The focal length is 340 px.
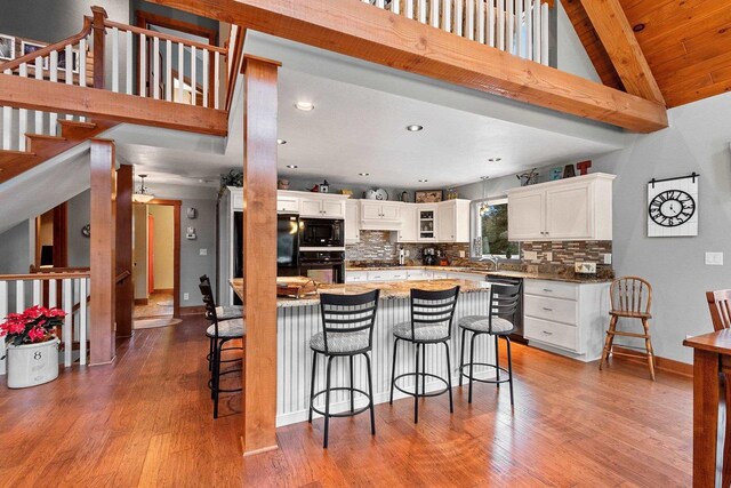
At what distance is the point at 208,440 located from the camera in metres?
2.21

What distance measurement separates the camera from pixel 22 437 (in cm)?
220

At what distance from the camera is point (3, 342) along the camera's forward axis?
10.8ft

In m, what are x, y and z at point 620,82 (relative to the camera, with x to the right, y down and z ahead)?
(2.64, -1.66, 3.51)

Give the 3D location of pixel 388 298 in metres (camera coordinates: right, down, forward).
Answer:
(0.19, 0.45, 2.79)

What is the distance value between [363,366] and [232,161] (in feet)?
10.0

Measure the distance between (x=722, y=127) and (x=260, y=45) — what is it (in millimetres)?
4094

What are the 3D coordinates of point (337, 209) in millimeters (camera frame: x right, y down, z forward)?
(-458, -561, 5562)

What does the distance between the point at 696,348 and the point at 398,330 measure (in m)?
1.70

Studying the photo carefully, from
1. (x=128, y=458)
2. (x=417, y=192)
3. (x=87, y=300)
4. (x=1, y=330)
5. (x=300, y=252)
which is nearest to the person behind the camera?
(x=128, y=458)

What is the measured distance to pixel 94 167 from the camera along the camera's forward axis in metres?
3.47

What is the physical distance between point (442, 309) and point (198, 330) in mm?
3836

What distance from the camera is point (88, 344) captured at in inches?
152

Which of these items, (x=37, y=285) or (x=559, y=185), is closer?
(x=37, y=285)

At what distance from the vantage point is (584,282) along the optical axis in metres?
3.77

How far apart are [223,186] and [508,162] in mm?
4171

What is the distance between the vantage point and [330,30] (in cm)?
193

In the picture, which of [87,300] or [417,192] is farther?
[417,192]

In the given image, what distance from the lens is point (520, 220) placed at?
477cm

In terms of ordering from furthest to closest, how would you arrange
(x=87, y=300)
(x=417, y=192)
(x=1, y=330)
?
(x=417, y=192), (x=87, y=300), (x=1, y=330)

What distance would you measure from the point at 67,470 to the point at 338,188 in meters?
5.02

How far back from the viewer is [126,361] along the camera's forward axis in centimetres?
363

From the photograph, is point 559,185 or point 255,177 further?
point 559,185
